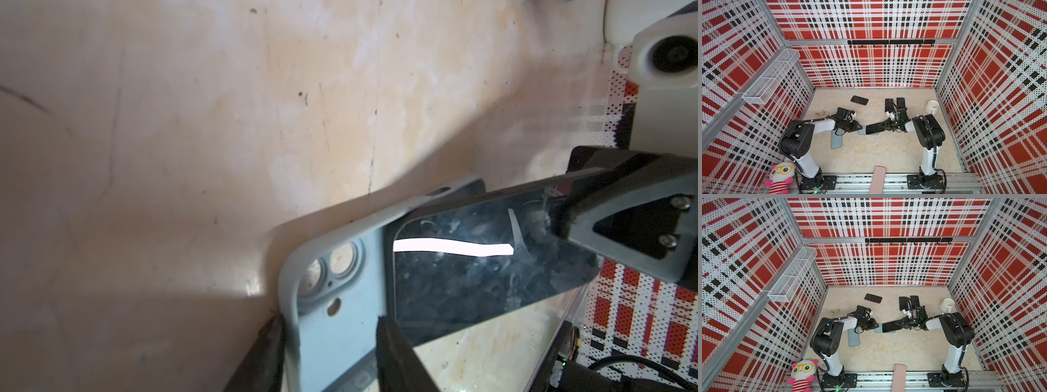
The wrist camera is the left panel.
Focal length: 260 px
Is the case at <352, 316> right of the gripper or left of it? Right.
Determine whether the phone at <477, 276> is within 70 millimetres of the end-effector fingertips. No.
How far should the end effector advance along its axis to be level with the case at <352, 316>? Around 19 millimetres.
